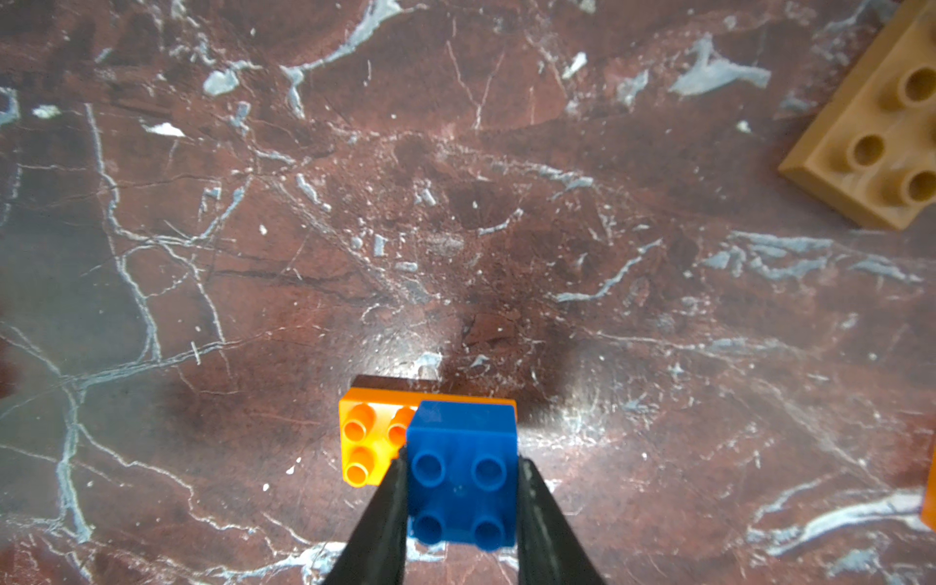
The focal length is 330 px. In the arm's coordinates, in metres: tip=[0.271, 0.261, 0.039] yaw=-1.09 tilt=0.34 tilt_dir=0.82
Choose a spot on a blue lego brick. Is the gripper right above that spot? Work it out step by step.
Blue lego brick: at (459, 437)
Spot straight below the gripper: (462, 474)
Gap right in the image ≈ 0.000 m
Gap up in the image ≈ 0.011 m
Image right, in the arm's axes = (cos(yaw), sin(yaw)) = (cos(-1.09), sin(-1.09)) = (0.462, -0.887)
Image up, in the arm's axes = (-sin(yaw), cos(yaw)) = (0.887, 0.462)
Move = gap right · image right + gap up · image up = 0.000 · (0.462, -0.887) + 0.011 · (0.887, 0.462) = (0.010, 0.005) m
New position = tip + move = (0.271, 0.261) + (0.010, 0.005) = (0.281, 0.266) m
Distance to move = √(0.010² + 0.005²) = 0.011 m
Lined up (within 0.02 m)? 0.011 < 0.02, so yes
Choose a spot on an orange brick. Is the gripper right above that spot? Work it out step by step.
Orange brick: at (375, 413)
Spot straight below the gripper: (462, 474)
Gap right in the image ≈ -0.033 m
Gap up in the image ≈ 0.006 m
Image right, in the arm's axes = (cos(yaw), sin(yaw)) = (cos(-1.09), sin(-1.09)) = (0.462, -0.887)
Image up, in the arm's axes = (-sin(yaw), cos(yaw)) = (0.887, 0.462)
Move = gap right · image right + gap up · image up = -0.033 · (0.462, -0.887) + 0.006 · (0.887, 0.462) = (-0.010, 0.032) m
New position = tip + move = (0.271, 0.261) + (-0.010, 0.032) = (0.261, 0.293) m
Distance to move = √((-0.010)² + 0.032²) = 0.034 m
Lined up (within 0.02 m)? 0.034 ≥ 0.02, so no
